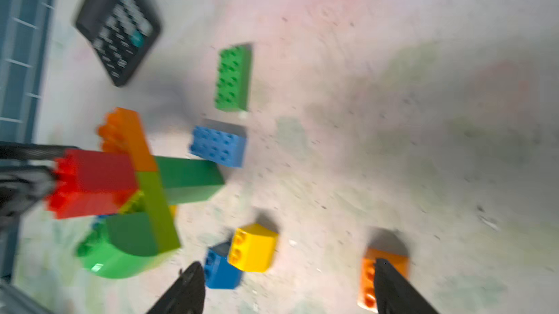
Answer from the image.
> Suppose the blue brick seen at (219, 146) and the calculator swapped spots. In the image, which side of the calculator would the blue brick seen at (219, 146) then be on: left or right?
Left
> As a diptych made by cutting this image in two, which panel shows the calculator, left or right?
Left
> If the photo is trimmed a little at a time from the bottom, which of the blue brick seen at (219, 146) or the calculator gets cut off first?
The blue brick
